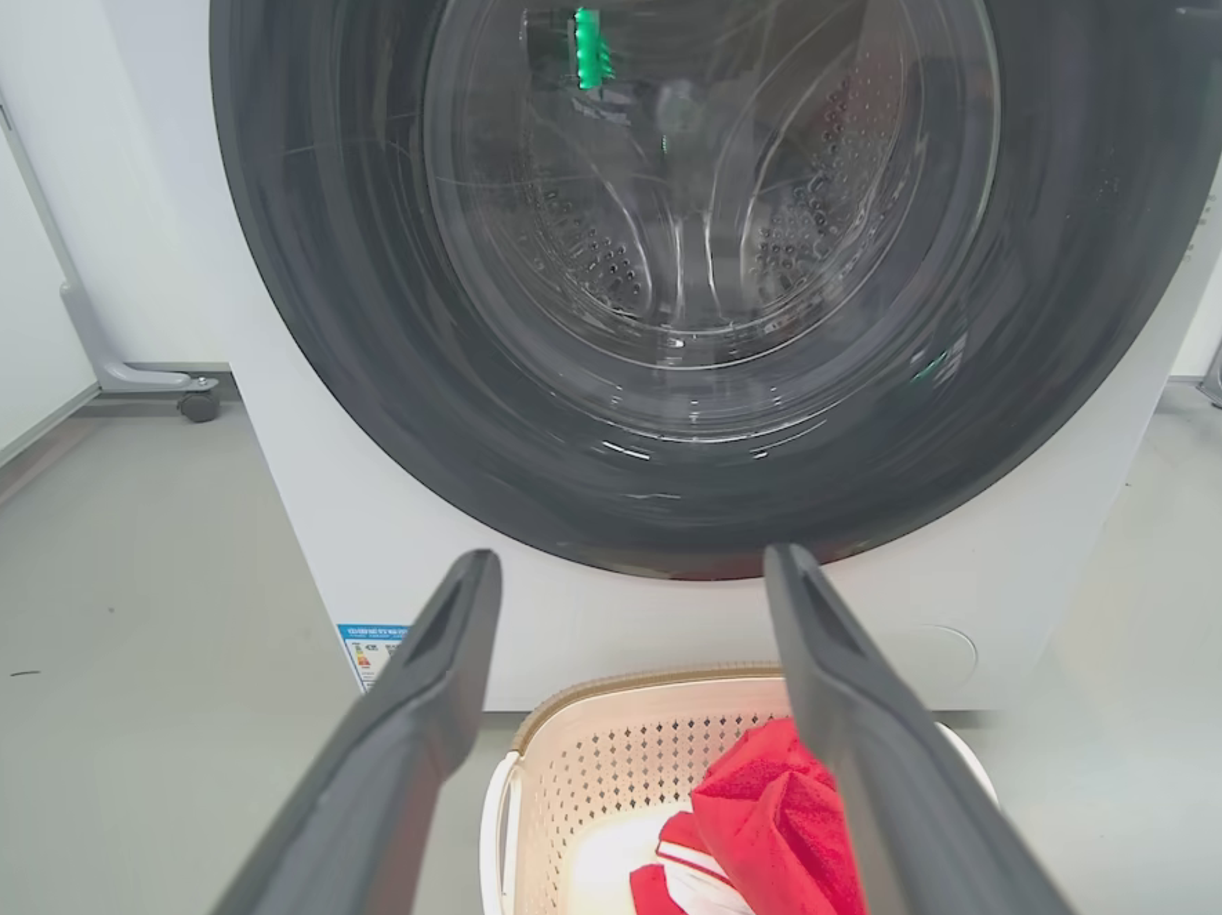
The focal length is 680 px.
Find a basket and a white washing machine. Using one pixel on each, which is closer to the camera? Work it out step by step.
Basket: at (619, 745), depth ~ 50.9 cm
White washing machine: at (742, 175), depth ~ 38.7 cm
Comparison: 38.7 < 50.9
Closer: white washing machine
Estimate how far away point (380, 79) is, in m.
0.338
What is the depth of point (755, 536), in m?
0.435
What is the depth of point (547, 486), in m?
0.433
